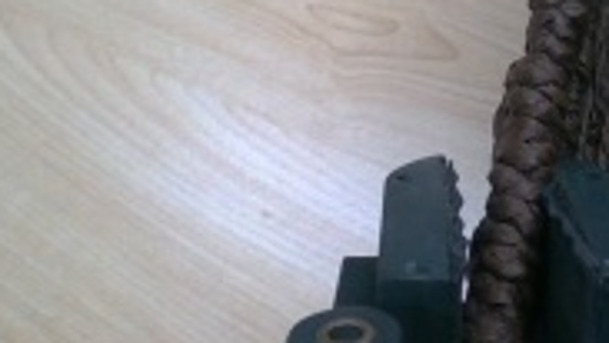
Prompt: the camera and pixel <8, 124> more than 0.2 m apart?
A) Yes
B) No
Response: A

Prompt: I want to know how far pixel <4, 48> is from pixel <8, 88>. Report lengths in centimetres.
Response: 2.0 cm.

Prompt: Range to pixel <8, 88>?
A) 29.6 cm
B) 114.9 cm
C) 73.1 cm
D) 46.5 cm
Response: A

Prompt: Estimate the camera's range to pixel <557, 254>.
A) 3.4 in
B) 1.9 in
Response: A

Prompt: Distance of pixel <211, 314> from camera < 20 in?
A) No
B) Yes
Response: B

